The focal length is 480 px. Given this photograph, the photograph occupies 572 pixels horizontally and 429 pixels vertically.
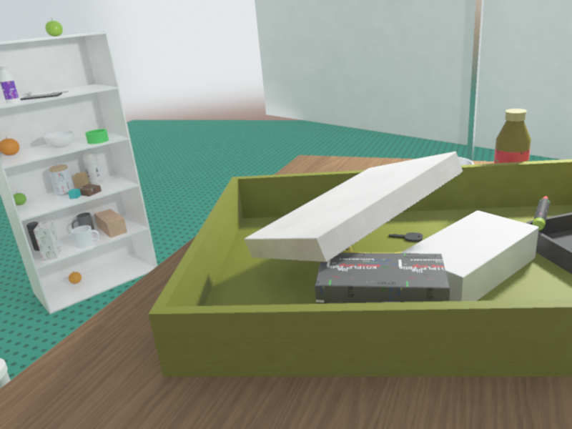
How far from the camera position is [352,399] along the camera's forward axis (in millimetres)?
438

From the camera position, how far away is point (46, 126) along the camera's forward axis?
2.285m

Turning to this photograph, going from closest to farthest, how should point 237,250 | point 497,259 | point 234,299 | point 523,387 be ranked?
point 523,387
point 497,259
point 234,299
point 237,250

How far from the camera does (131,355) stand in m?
0.523

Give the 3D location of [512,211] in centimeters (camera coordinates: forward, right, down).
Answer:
(76.8, 35.8, -0.4)

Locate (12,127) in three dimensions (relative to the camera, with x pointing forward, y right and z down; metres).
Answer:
(2.193, -1.237, -0.393)

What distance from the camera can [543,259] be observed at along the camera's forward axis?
625mm

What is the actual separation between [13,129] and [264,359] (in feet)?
7.148

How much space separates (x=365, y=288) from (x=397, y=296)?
3.1cm

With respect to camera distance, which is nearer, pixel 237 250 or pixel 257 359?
pixel 257 359

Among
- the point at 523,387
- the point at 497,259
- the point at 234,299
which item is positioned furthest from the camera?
the point at 234,299

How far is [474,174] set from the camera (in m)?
0.770

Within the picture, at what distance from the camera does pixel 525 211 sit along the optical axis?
0.766 m

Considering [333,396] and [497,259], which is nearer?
[333,396]

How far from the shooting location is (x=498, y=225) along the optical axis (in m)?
0.625

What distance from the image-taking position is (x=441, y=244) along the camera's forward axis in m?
0.592

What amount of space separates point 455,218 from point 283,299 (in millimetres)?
334

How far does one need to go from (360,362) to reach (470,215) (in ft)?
1.004

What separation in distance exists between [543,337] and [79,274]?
2.401 metres

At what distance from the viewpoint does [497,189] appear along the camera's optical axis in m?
0.776

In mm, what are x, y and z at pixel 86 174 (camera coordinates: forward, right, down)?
(2403, -987, -200)

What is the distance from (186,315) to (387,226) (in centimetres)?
40.2
